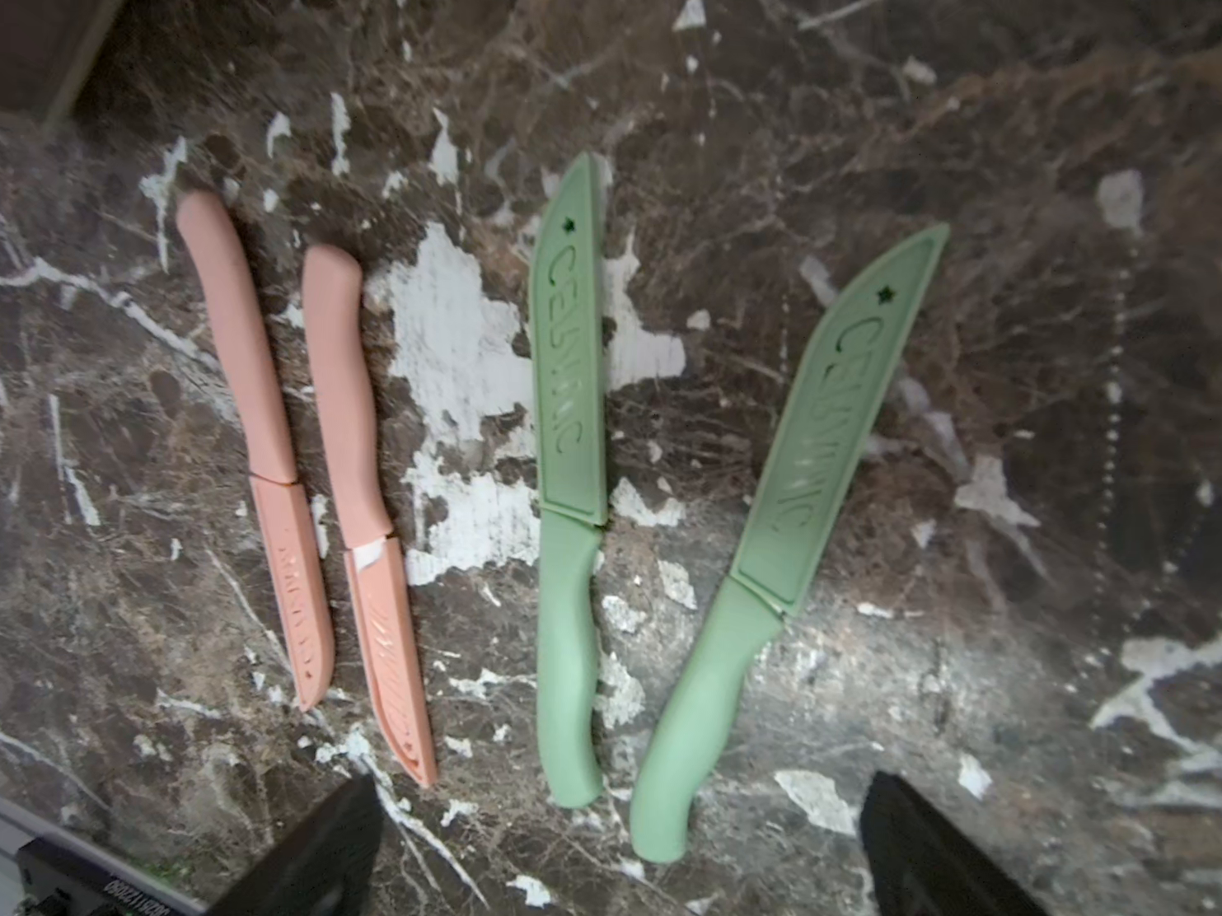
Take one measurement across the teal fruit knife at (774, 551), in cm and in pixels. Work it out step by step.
True size: about 16.4 cm
Endpoints: (652, 860), (895, 246)
Apparent size = sqrt((895 - 652)^2 + (860 - 246)^2) = 660 px
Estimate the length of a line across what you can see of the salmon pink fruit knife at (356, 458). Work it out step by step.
True size: about 16.4 cm
Endpoints: (324, 245), (403, 764)
Apparent size = sqrt((403 - 324)^2 + (764 - 245)^2) = 525 px
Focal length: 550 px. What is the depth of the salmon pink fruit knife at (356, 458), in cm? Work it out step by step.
Depth = focal length * true size / apparent size = 550 * 16.4 / 525 = 17.2 cm
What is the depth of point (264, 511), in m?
0.198
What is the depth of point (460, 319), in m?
0.162
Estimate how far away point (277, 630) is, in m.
0.219
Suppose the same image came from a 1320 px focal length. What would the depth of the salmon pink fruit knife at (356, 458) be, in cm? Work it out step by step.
Depth = focal length * true size / apparent size = 1320 * 16.4 / 525 = 41.2 cm
